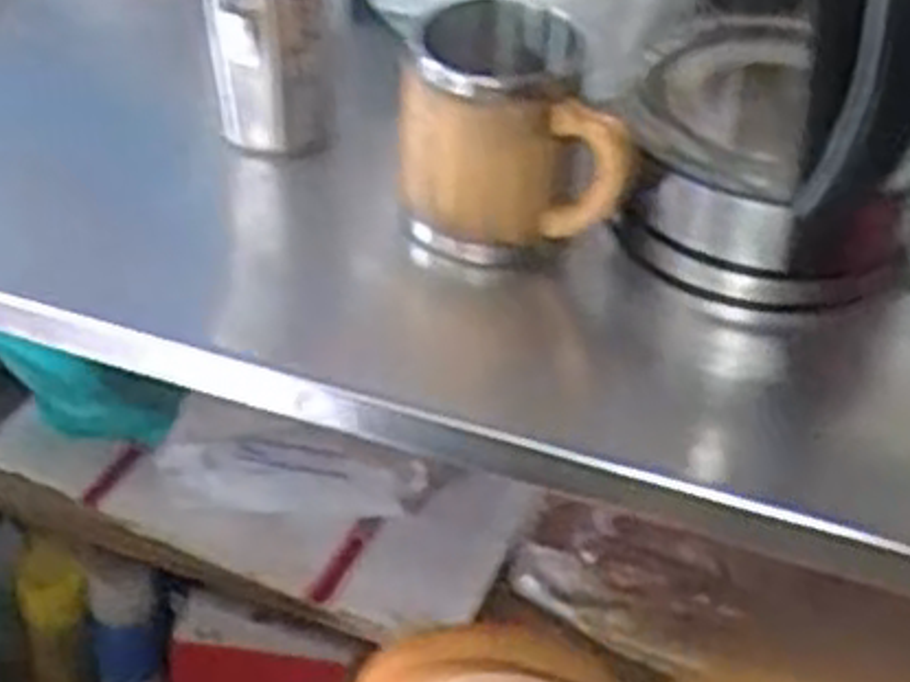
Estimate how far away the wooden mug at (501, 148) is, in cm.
70.0
